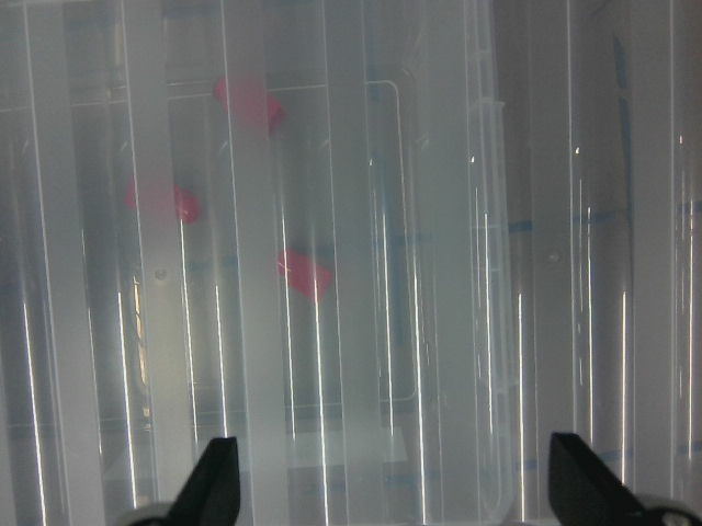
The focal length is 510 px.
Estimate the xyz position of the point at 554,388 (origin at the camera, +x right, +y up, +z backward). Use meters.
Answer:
(0.124, -0.081, -0.319)

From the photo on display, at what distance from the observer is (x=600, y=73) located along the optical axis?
0.305m

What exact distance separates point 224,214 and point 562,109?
214 mm

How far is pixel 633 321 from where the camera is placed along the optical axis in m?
0.316

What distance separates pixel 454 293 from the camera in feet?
1.032

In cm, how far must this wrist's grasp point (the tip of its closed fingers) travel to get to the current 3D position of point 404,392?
16.2

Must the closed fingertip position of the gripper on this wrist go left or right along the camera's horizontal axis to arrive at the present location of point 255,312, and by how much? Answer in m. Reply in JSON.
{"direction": "left", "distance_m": 0.074}

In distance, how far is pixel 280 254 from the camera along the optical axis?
0.310m

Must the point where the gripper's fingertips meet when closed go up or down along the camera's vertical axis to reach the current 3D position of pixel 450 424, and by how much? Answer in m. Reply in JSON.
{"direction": "down", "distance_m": 0.044}

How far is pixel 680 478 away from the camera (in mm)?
325

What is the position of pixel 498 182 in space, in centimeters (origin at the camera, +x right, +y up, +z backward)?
(8.6, 4.7, -31.0)

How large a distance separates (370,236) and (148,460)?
0.199 metres

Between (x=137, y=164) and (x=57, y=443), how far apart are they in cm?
18.3

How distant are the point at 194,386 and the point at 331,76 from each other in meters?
0.208

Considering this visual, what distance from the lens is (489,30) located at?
303mm

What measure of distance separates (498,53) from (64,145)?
0.878ft

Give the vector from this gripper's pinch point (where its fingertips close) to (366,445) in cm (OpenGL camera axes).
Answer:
(-0.5, -5.8, -16.1)

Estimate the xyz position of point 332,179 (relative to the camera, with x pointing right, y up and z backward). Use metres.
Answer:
(-0.015, 0.049, -0.308)

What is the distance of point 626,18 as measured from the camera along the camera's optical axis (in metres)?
0.302

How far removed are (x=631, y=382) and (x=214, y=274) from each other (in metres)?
0.270

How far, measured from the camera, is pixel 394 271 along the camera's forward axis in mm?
313

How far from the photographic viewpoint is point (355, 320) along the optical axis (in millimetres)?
315
